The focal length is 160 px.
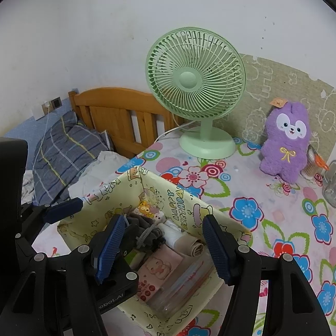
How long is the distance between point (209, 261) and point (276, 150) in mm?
316

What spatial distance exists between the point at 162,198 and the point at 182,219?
1.73 inches

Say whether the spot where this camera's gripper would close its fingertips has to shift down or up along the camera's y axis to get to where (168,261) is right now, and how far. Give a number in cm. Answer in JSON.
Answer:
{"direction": "down", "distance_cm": 7.9}

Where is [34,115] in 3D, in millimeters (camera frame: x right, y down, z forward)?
(-975, -406, 821)

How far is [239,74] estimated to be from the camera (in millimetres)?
241

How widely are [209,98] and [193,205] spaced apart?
21.2 cm

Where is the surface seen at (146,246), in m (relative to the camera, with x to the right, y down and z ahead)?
(-0.027, 0.100, 0.185)

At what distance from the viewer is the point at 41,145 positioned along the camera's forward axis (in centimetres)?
81.7

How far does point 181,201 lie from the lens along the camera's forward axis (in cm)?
21.2

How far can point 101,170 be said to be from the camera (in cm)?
52.3

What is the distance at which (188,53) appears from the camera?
0.240m

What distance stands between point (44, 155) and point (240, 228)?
3.516 feet

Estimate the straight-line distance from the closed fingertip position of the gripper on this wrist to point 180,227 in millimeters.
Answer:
126

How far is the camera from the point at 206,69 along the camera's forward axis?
0.247 meters

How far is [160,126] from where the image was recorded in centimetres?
69.2

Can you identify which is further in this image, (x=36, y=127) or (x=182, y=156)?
(x=36, y=127)

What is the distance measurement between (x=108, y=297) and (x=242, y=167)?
1.339 feet

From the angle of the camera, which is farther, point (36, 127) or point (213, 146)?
point (36, 127)

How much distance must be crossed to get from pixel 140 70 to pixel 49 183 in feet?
2.367

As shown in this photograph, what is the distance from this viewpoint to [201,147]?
0.427m

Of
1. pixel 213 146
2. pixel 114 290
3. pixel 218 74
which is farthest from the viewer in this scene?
pixel 213 146

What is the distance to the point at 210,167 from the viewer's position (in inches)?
15.57

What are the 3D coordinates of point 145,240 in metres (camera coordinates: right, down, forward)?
(-0.028, 0.091, 0.185)

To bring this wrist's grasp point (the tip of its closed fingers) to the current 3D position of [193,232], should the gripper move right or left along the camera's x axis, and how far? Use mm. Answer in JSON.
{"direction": "right", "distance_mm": 41}

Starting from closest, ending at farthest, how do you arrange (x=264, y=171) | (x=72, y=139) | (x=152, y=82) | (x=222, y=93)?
(x=222, y=93)
(x=152, y=82)
(x=264, y=171)
(x=72, y=139)

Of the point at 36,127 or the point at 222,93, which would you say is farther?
the point at 36,127

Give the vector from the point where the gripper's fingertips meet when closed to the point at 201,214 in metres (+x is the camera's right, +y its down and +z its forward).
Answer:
(0.047, 0.015, 0.068)
